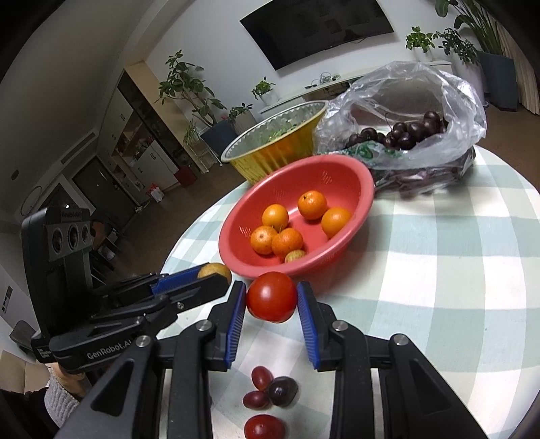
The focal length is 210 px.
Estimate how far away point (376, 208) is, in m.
0.233
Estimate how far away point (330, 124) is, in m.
0.278
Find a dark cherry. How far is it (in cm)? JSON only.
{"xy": [282, 391], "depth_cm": 12.7}
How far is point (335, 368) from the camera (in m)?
0.067
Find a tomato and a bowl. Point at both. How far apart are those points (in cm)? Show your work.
Tomato: pixel (272, 297), depth ~ 10.9 cm
Bowl: pixel (354, 182), depth ~ 22.1 cm
Gap in the image plane ~ 13.5 cm
Depth gap = 22.1 - 10.9 = 11.2 cm
Distance = sqrt(gap in the image plane**2 + depth gap**2) = sqrt(13.5**2 + 11.2**2) = 17.5 cm
